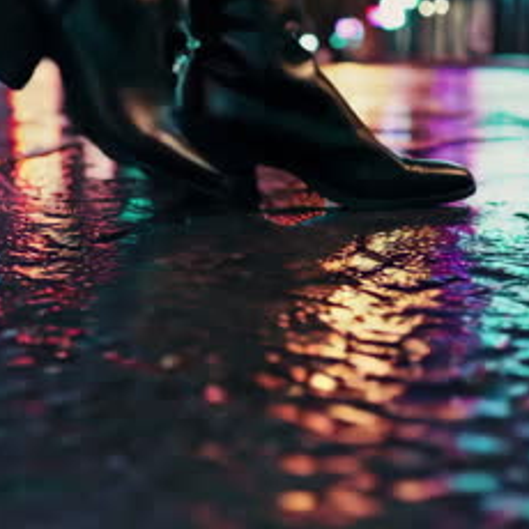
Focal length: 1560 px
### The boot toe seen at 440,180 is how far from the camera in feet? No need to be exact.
Estimated at 5 feet.

